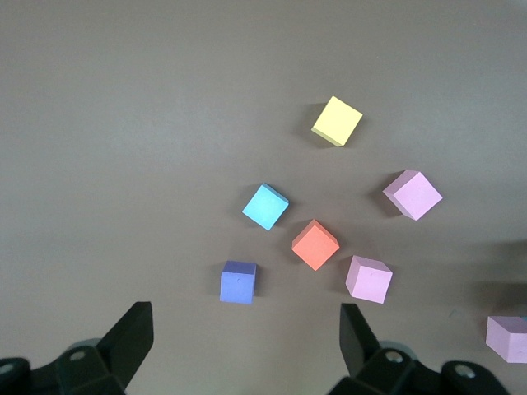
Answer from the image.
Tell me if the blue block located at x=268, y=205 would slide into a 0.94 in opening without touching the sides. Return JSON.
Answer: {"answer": false}
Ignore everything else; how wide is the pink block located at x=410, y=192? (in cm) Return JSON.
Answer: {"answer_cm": 6.6}
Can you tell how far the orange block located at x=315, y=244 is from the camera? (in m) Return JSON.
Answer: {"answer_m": 0.572}
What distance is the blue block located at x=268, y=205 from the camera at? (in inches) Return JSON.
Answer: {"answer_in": 22.4}
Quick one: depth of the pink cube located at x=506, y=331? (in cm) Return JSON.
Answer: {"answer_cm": 58.5}
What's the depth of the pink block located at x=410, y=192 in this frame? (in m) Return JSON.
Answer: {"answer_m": 0.549}
